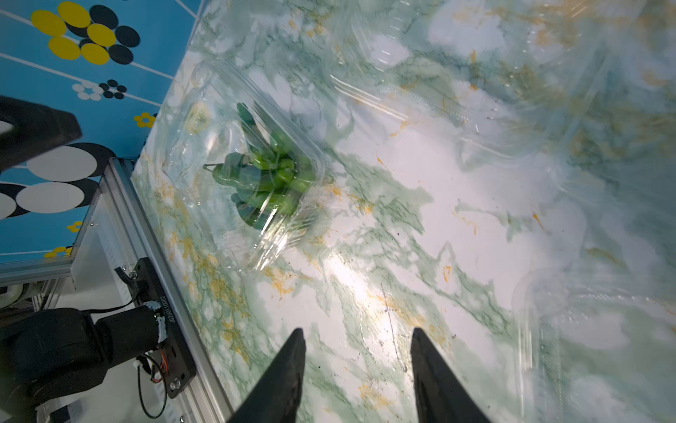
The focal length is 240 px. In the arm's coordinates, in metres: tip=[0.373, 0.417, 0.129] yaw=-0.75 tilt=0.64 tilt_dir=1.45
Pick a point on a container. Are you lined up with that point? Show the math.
Container: at (243, 166)
Where the gripper would land if it went straight down: (404, 278)
Gap right in the image: about -0.161 m
Gap up in the image: about 0.095 m
Image right, in the arm's axes = (cos(yaw), sin(yaw)) = (cos(-0.75), sin(-0.75)) = (0.732, -0.682)
Image up, in the arm's axes = (-sin(yaw), cos(yaw)) = (0.682, 0.732)
Move = gap right * image right + gap up * image up = -0.161 * (0.732, -0.682) + 0.095 * (0.682, 0.732) = (-0.053, 0.179) m
Goal = tip + move = (0.373, 0.417) + (-0.053, 0.179) = (0.320, 0.596) m
Length of the move = sqrt((-0.053)^2 + 0.179^2) = 0.187 m
Lined up (within 0.02 m)? 0.187 >= 0.02, so no
